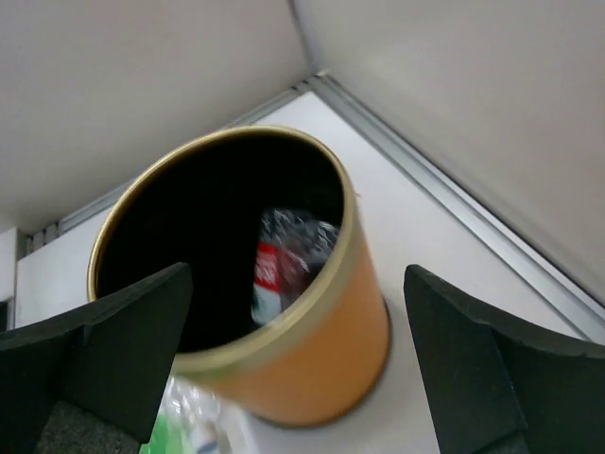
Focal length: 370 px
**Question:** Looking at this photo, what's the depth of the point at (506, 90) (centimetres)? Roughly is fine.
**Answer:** 38 centimeters.

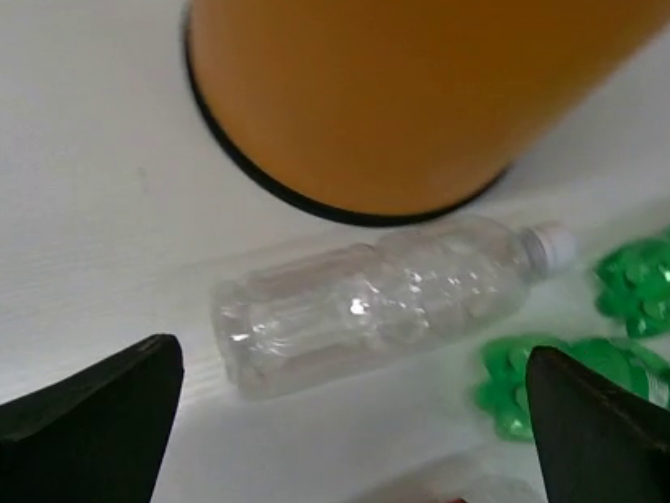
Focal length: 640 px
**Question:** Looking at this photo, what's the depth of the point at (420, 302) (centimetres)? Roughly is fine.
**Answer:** 39 centimeters.

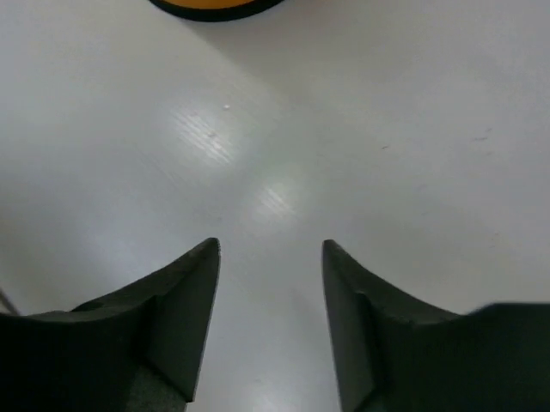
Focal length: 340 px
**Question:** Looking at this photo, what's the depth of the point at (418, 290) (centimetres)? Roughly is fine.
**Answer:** 27 centimeters.

